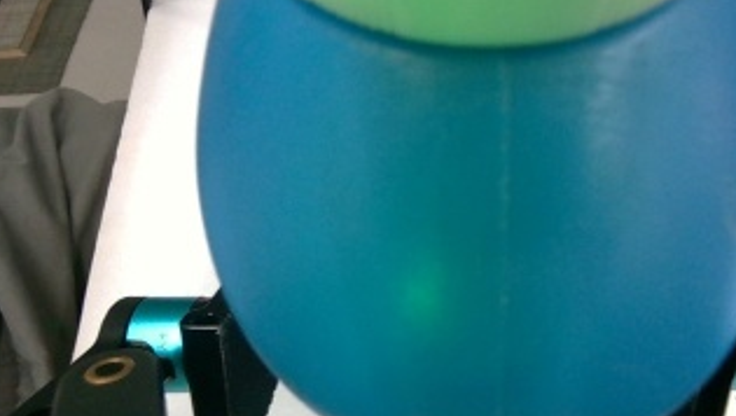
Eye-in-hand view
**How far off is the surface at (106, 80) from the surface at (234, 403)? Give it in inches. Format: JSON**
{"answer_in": 53.5}

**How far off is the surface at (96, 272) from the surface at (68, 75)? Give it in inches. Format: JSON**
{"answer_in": 49.4}

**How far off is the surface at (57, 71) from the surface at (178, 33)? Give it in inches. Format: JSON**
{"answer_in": 47.2}

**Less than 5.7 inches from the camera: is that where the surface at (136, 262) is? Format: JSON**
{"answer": false}

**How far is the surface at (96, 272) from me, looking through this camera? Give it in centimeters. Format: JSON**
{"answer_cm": 22.6}

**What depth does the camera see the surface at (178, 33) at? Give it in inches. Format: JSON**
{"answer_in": 11.9}

